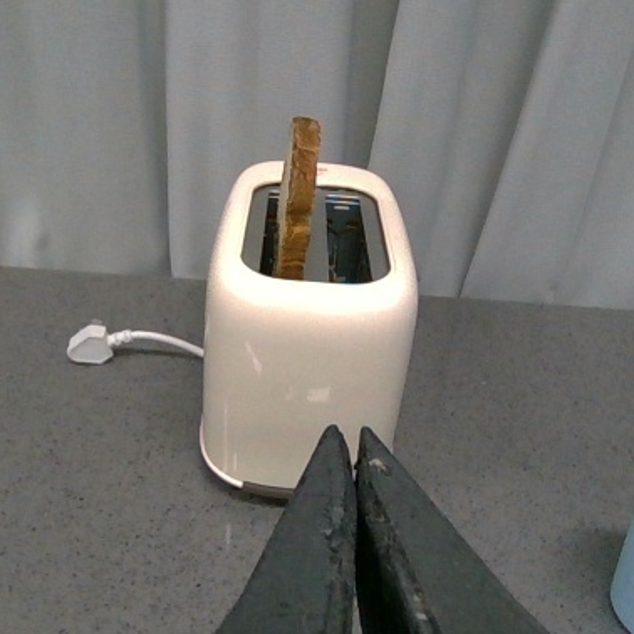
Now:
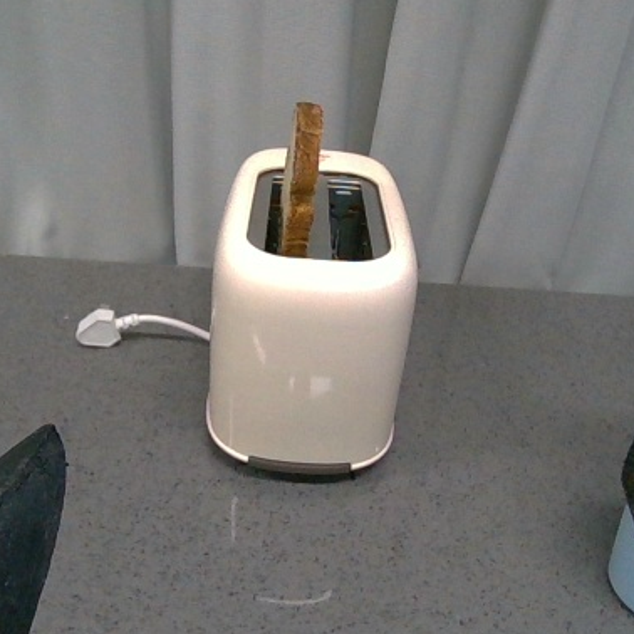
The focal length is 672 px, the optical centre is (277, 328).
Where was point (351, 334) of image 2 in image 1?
[349, 359]
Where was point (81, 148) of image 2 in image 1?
[73, 158]
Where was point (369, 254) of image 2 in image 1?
[368, 274]
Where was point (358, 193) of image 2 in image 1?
[356, 209]
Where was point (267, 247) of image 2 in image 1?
[262, 265]
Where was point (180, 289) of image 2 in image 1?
[174, 302]
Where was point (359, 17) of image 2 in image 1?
[358, 26]
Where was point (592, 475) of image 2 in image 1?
[597, 500]
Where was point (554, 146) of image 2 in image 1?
[557, 158]
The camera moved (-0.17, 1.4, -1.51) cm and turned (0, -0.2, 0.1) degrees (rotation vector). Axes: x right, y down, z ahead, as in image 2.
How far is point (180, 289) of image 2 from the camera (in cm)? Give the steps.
Same point in image 1: (174, 302)
Lens distortion: small
Without the rotation = (174, 302) rotated by (0, 0.2, -0.1) degrees = (176, 302)
Shift in y = 302 − 289 = 13 px
Pixels from centre = 302 − 328 = -26 px
Depth = (focal length × move down − pixels from centre × move ahead) / shift = (672 × 1.4 − (-26) × (-1.51)) / 13 = (940.8 − 39.26) / 13 = 901.54 / 13 = 69.3 cm
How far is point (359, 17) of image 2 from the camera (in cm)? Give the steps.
Same point in image 1: (358, 26)
Lens distortion: small
Without the rotation = (358, 26) rotated by (0, 0.2, -0.1) degrees = (360, 26)
Shift in y = 26 − 17 = 9 px, too small to triangulate
Depth by eye ≈ 60.9 cm
